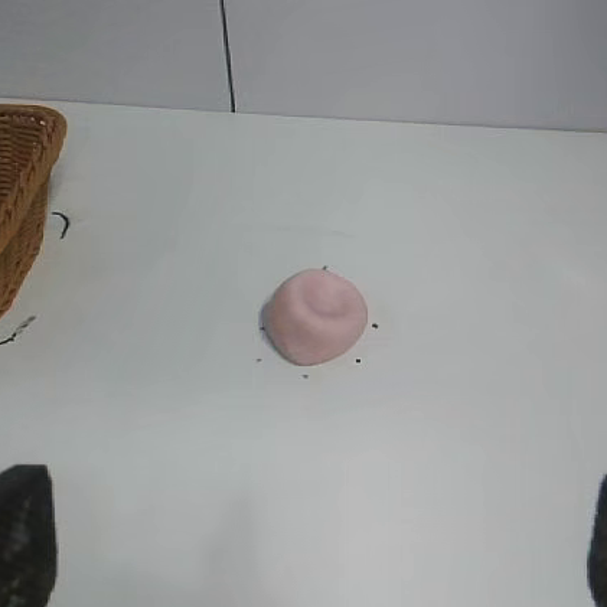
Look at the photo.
Question: Is the width of the peach above 3.1 centimetres?
Answer: Yes.

Question: i need the depth for the peach
[centimeters]
Answer: About 46.3 centimetres.

Question: From this vantage point, how far off is the counter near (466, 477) (centimeters)?
Answer: About 41.6 centimetres.

